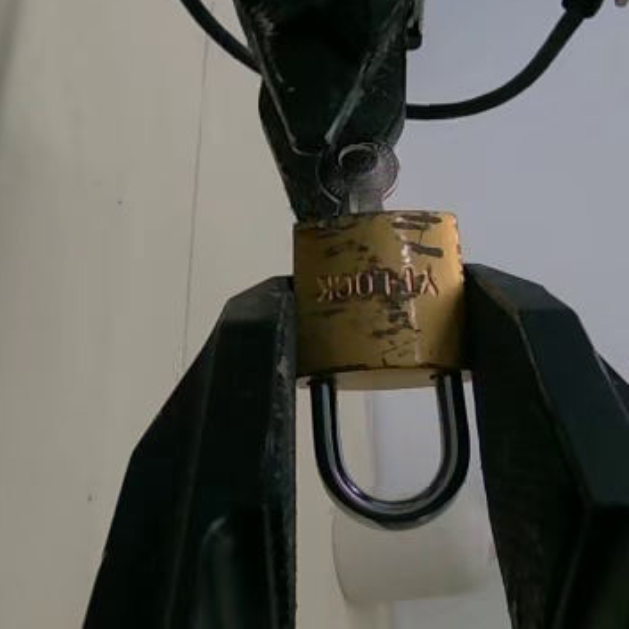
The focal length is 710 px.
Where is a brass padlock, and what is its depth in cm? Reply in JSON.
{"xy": [378, 294], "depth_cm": 9.2}
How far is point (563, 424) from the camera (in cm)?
6.4
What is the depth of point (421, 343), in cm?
9.0
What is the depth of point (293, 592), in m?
0.07
